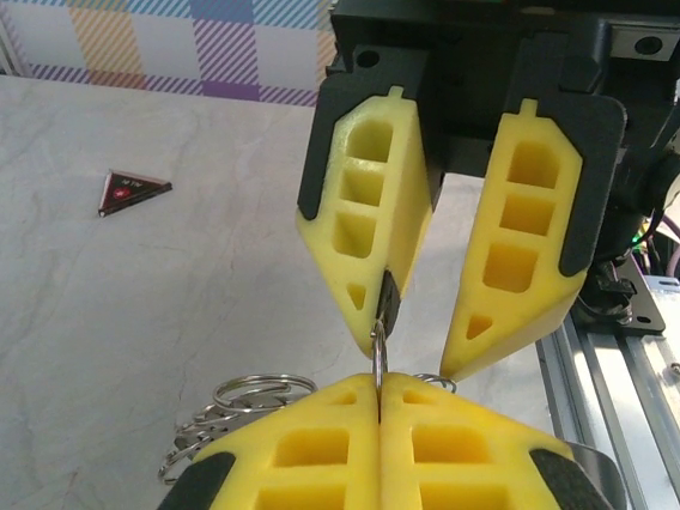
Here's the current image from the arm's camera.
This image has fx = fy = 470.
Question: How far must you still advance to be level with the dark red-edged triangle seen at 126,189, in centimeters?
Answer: Around 34.9 centimeters.

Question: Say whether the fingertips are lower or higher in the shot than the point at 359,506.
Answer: Higher.

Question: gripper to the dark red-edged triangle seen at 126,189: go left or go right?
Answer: Left.

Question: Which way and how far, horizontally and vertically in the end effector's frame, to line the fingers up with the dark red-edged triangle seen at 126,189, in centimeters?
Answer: Left 23.9 centimeters / down 9.4 centimeters.

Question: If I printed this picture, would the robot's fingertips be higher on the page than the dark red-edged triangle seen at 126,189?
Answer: No.

